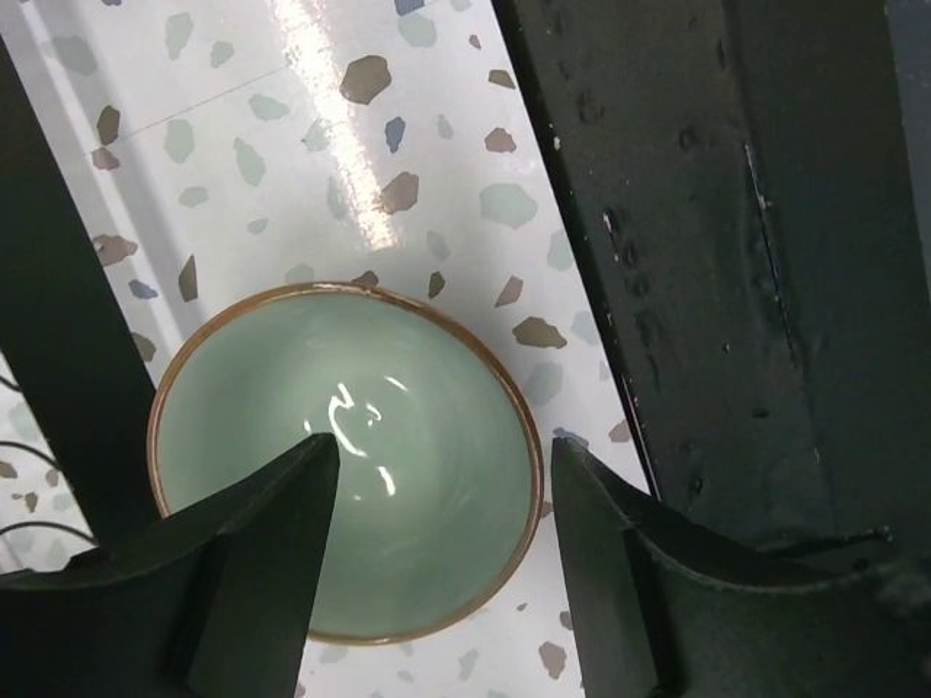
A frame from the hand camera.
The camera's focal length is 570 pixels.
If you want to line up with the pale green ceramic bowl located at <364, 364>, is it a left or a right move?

left

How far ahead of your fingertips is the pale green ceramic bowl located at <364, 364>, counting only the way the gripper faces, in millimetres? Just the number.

48

